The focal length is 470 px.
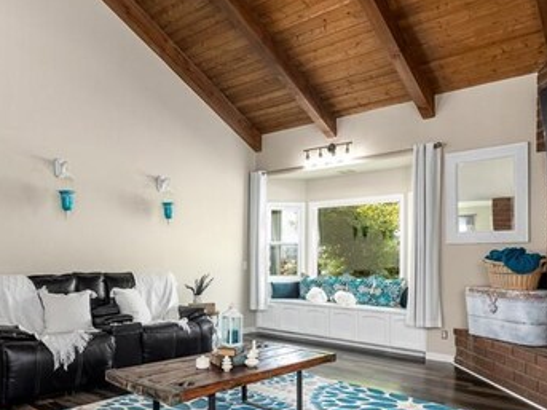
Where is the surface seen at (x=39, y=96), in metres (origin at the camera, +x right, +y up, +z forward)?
(-2.30, 1.04, 4.72)

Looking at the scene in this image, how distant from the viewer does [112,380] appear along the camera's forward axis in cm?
267

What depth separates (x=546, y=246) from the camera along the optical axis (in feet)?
14.0

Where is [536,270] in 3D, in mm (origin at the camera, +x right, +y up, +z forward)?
(2259, -571, 3958)

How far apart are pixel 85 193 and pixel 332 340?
346 cm

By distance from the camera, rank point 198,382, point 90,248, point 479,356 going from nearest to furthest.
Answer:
point 198,382 < point 479,356 < point 90,248

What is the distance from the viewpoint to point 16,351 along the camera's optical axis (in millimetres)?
3370

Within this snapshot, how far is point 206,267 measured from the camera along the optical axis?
20.1ft

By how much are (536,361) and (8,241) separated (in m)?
4.67

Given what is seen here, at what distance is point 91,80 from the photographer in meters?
5.16

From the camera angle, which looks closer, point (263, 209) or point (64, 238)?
point (64, 238)

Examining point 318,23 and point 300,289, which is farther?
point 300,289

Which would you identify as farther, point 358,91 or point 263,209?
point 263,209

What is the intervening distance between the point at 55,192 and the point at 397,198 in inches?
172

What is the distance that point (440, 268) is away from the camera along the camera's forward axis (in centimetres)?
497

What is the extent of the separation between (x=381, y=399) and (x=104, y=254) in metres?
3.30

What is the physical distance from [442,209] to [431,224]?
20cm

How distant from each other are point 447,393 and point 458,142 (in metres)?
2.60

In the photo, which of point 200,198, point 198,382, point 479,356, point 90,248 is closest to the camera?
point 198,382

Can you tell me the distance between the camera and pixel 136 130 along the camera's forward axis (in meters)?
5.52

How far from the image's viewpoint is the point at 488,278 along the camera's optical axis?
4.54 metres

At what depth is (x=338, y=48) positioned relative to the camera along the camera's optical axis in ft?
16.8

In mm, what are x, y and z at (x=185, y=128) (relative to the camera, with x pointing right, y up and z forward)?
(-1113, 943, 6052)
